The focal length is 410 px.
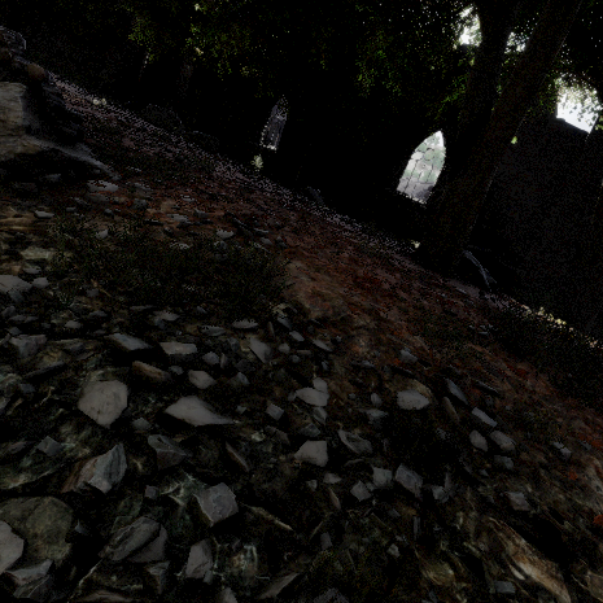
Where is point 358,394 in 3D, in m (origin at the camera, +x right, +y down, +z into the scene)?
(0.31, 0.51, 2.22)

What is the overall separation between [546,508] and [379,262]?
2.81m

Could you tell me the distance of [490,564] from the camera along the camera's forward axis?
5.04 feet

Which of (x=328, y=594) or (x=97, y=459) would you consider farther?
(x=97, y=459)

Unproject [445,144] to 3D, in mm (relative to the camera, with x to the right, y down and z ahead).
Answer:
(5685, -6127, 16527)

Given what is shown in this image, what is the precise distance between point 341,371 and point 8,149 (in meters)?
3.21

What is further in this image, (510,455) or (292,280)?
(292,280)

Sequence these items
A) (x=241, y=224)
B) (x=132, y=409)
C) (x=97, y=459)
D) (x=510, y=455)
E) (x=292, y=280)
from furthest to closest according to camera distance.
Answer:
(x=241, y=224)
(x=292, y=280)
(x=510, y=455)
(x=132, y=409)
(x=97, y=459)

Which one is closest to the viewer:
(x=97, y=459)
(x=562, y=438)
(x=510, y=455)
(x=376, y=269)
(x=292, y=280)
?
(x=97, y=459)

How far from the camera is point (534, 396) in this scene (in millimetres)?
2788

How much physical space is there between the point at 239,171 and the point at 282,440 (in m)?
5.98

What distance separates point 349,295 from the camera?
3.25 meters

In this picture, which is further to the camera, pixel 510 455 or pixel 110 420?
pixel 510 455

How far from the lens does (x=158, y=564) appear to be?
1165mm

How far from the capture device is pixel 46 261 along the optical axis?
2.46 meters

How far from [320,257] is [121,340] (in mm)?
2227

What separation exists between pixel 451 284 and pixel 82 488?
417 cm

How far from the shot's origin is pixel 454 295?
4.23 meters

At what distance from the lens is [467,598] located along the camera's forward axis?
1388 millimetres

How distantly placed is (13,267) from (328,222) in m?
3.72

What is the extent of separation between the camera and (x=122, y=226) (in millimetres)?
3200

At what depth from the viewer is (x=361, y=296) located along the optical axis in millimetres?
3335

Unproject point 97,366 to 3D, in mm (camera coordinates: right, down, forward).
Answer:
(-895, 289, 1839)
